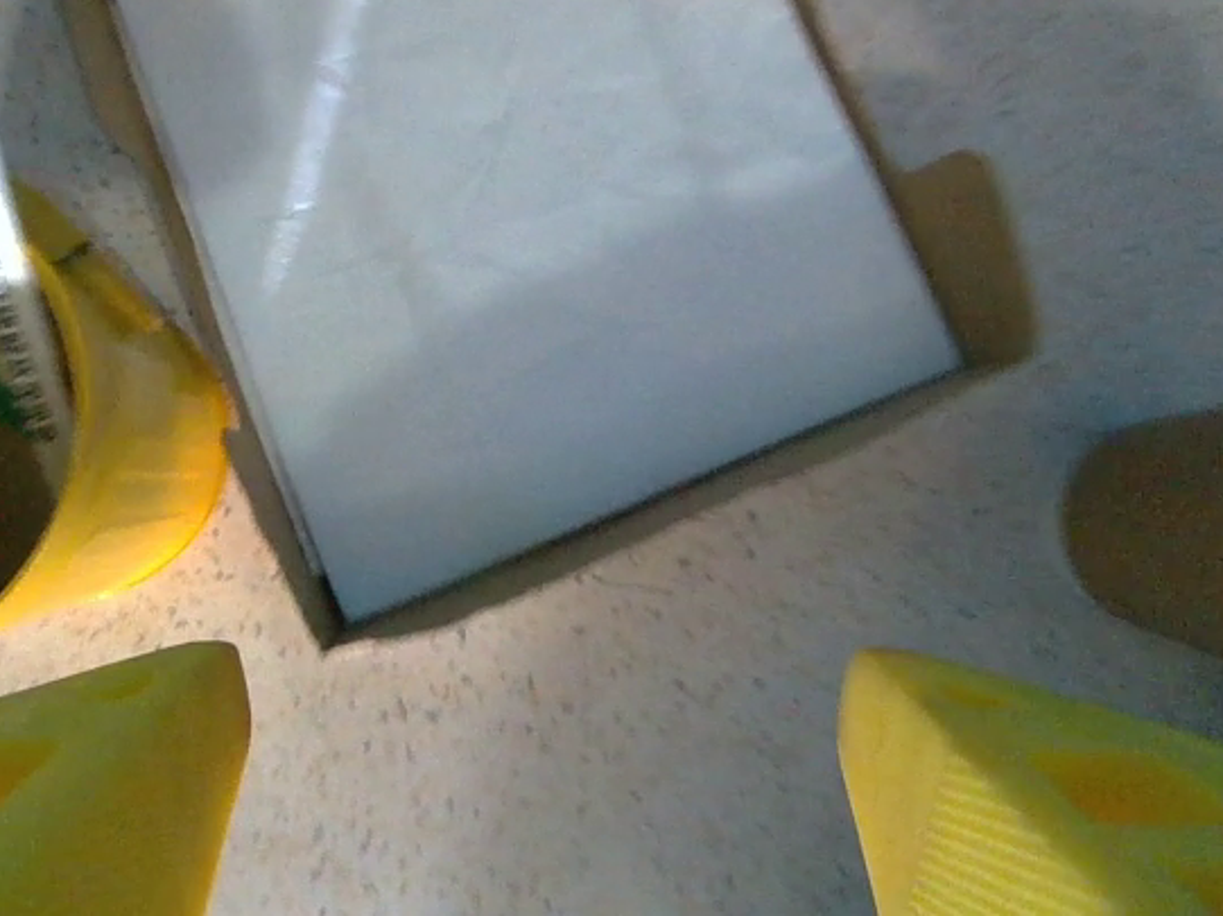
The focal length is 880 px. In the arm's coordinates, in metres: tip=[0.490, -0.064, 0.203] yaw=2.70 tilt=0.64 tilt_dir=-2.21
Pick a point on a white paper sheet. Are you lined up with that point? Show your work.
White paper sheet: pixel (552, 243)
Where the gripper would land if lowered vertically: (466, 583)
Error right in the image: about 0.026 m
Error up in the image: about 0.100 m
Image right, in the arm's axes = (cos(yaw), sin(yaw)) = (cos(2.70), sin(2.70)) = (-0.904, 0.427)
Image up, in the arm's axes = (-sin(yaw), cos(yaw)) = (-0.427, -0.904)
Move = error right * image right + error up * image up = 0.026 * (-0.904, 0.427) + 0.100 * (-0.427, -0.904) = (-0.066, -0.079) m
Goal = tip + move = (0.490, -0.064) + (-0.066, -0.079) = (0.424, -0.143) m
Distance to move = sqrt((-0.066)^2 + (-0.079)^2) = 0.103 m
Lined up (within 0.02 m)? 0.103 >= 0.02, so no
